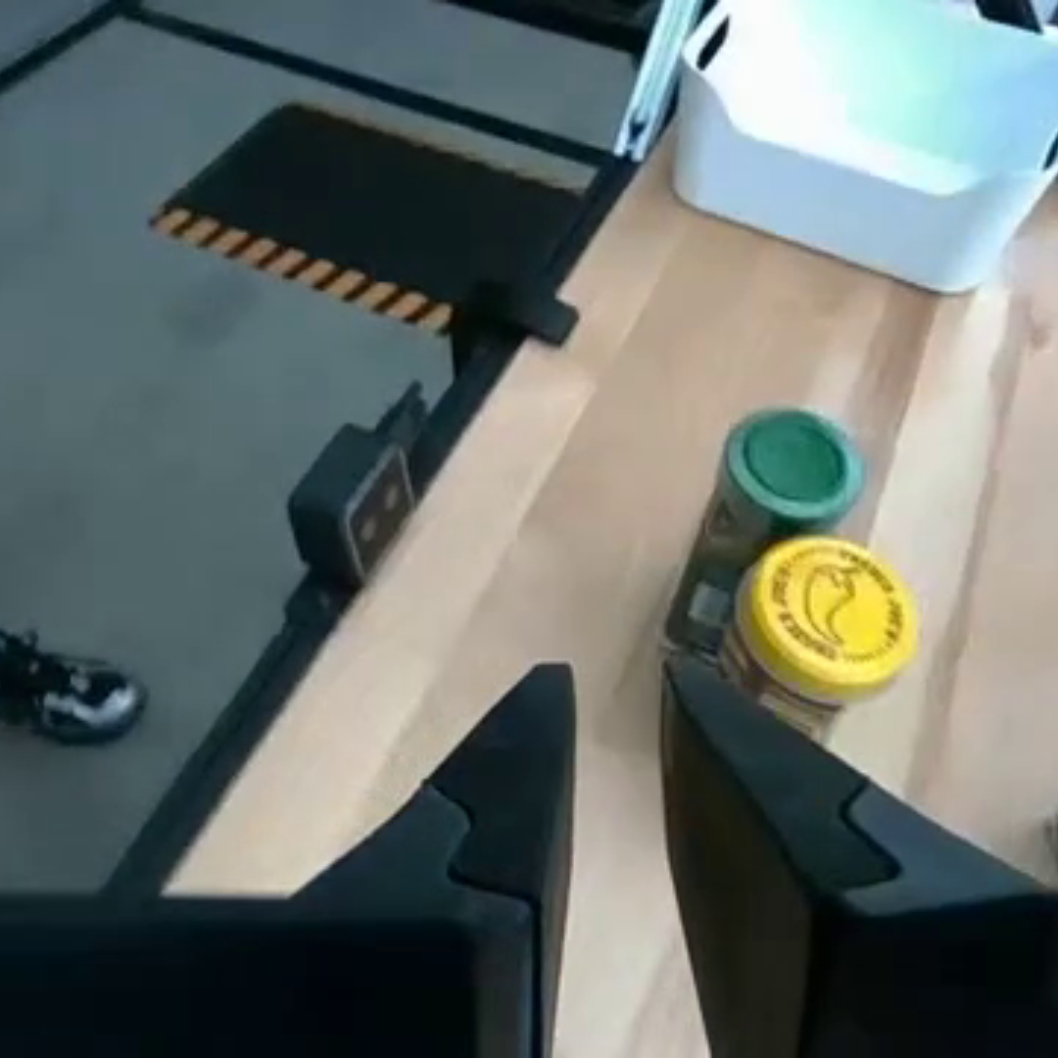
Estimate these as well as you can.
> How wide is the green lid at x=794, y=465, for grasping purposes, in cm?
4.3
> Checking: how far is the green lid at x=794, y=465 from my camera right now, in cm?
30.0
